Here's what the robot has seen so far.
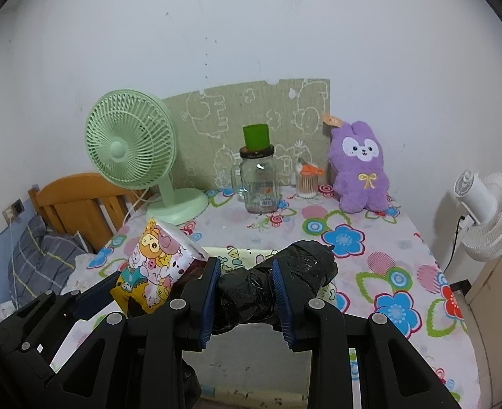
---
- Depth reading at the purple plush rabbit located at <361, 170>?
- 40.1 cm
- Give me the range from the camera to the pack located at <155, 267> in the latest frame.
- 12.2 cm
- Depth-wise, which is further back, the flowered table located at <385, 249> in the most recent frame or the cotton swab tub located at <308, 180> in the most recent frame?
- the cotton swab tub
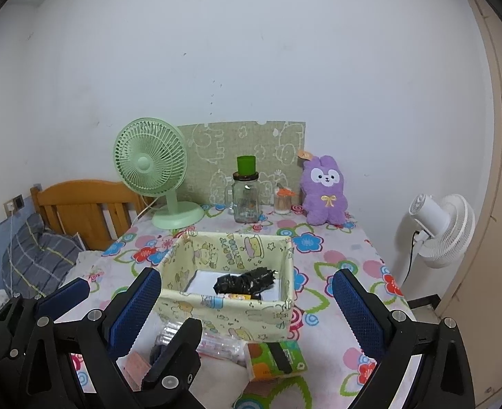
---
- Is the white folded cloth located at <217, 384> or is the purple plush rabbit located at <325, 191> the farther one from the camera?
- the purple plush rabbit
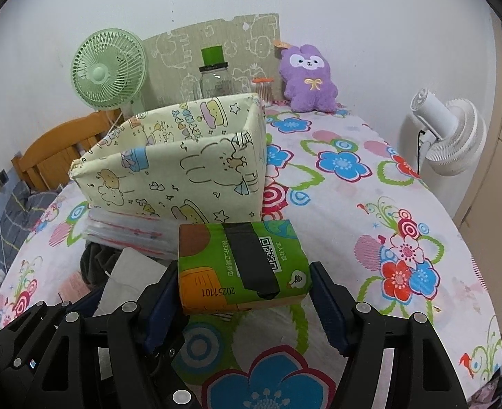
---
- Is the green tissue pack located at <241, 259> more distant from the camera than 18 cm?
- no
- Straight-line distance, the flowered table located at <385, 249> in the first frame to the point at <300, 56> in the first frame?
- 45.7 cm
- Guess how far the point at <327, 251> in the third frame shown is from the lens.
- 17.5 cm
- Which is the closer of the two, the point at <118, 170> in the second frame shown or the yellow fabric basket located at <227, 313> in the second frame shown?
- the yellow fabric basket located at <227, 313> in the second frame shown
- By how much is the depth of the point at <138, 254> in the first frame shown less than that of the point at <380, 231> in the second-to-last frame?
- 61.6 cm
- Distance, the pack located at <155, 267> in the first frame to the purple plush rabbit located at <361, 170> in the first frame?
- 42.2 cm
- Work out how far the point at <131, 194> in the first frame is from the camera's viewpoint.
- 60.9 cm
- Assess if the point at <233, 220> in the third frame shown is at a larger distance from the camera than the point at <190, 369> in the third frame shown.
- yes
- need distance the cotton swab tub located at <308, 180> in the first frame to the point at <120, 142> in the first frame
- 40.6 cm
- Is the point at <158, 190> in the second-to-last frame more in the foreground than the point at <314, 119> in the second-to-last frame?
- yes
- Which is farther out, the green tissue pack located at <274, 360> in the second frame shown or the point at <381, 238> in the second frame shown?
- the point at <381, 238> in the second frame shown
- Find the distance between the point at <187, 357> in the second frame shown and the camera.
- 7.5 cm
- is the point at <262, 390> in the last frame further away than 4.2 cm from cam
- yes
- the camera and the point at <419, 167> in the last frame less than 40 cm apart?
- no
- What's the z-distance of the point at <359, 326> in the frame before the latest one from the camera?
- 7.3 cm
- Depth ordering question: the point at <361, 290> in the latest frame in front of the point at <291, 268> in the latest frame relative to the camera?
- no
